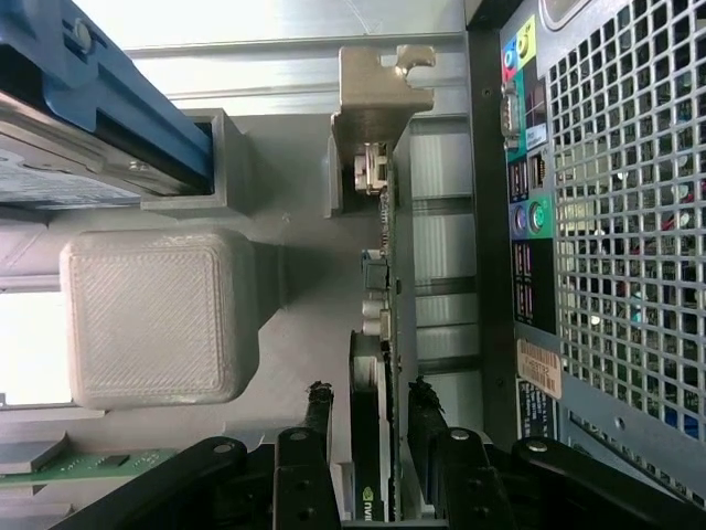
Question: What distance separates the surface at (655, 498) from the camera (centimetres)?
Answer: 8 cm or so.

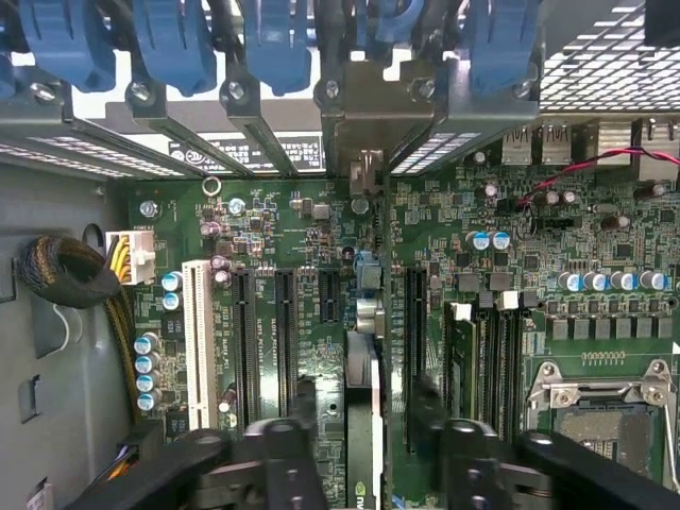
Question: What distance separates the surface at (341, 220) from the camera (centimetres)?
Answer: 20 cm or so.

